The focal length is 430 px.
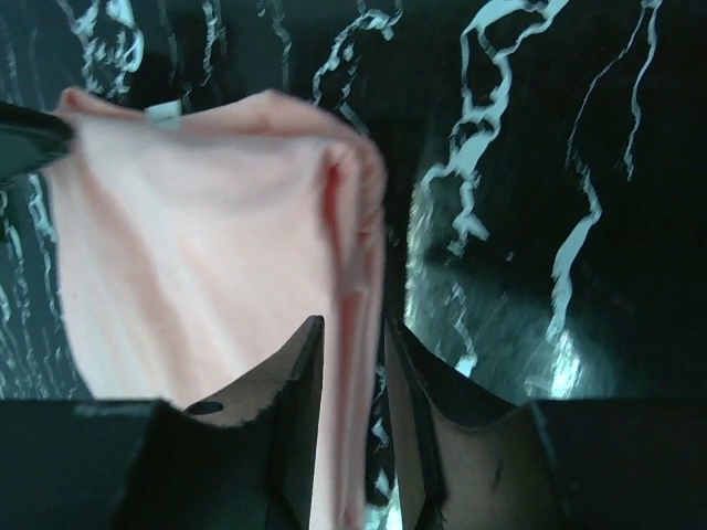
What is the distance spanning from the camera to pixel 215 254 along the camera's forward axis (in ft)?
0.606

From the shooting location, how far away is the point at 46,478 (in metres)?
0.031

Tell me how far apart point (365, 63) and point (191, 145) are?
0.079 metres

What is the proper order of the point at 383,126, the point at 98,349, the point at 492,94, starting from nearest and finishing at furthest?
the point at 492,94 → the point at 383,126 → the point at 98,349

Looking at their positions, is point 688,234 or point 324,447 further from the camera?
point 324,447

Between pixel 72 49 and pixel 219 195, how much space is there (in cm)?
16.3

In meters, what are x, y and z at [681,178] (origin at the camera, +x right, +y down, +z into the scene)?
(0.097, -0.028, 0.129)

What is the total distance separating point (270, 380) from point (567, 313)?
4.54 inches

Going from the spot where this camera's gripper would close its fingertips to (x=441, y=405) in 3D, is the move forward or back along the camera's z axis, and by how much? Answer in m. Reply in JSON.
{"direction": "back", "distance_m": 0.075}

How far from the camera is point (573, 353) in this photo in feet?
0.522

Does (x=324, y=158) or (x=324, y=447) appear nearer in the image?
(x=324, y=158)

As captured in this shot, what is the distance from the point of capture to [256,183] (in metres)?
0.164

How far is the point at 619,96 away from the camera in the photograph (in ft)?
0.427

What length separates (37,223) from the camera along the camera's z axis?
326mm

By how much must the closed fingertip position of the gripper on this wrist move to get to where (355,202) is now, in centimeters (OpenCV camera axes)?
(0.1, -4.3, 0.7)

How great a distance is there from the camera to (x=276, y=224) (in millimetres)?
162

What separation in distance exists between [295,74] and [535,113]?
9.9 centimetres

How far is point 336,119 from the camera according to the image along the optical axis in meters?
0.178

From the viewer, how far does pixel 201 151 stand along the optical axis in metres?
0.177

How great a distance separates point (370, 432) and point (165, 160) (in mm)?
162

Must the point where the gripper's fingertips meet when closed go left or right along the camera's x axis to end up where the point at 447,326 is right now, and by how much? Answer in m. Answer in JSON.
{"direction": "right", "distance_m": 0.039}

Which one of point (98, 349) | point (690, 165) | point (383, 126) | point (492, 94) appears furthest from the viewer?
point (98, 349)

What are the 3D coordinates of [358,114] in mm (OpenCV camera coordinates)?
(0, -62, 173)

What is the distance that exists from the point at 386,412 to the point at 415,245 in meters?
0.087

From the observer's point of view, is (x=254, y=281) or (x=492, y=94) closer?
(x=492, y=94)

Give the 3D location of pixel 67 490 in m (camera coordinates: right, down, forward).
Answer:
(-0.020, 0.016, 0.030)

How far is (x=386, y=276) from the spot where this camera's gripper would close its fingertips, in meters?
0.045
